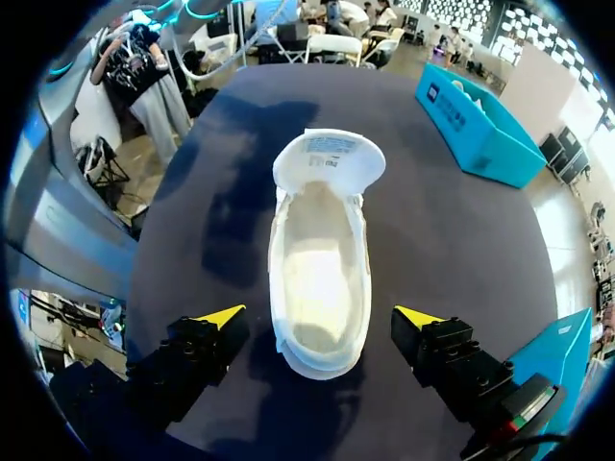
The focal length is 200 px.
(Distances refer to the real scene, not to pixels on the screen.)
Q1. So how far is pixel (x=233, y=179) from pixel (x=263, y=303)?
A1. about 20.9 cm

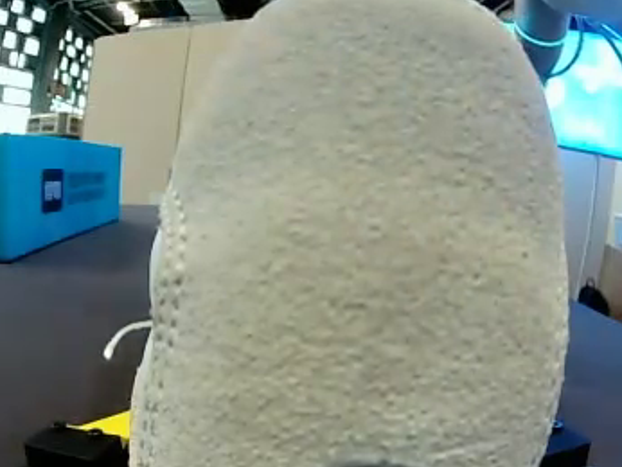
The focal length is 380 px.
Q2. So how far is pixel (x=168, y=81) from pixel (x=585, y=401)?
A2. about 265.3 cm

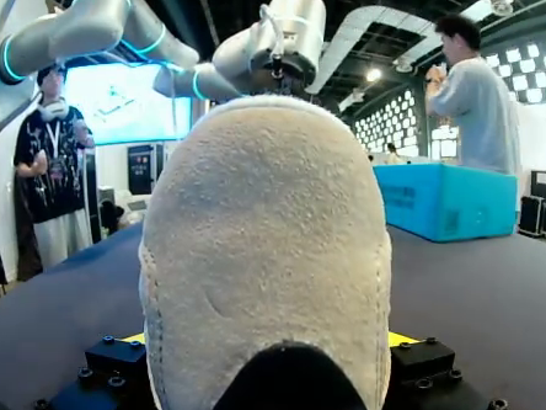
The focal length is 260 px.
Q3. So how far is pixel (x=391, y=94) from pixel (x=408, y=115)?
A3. about 87.4 cm

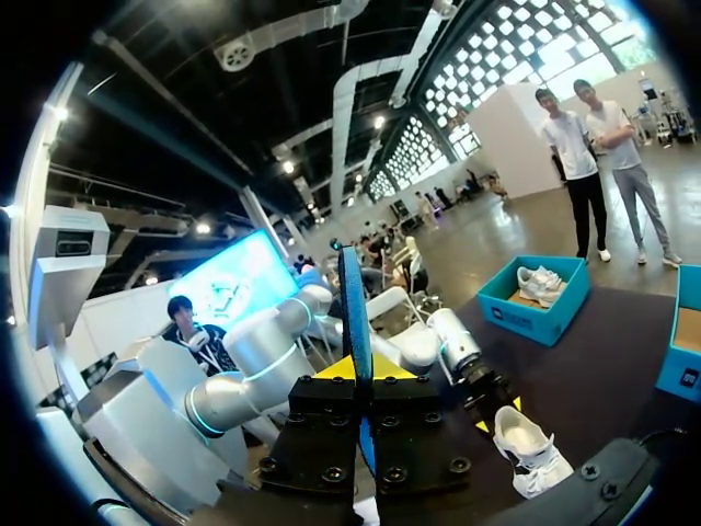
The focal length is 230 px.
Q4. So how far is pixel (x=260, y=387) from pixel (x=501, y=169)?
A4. about 678.9 cm

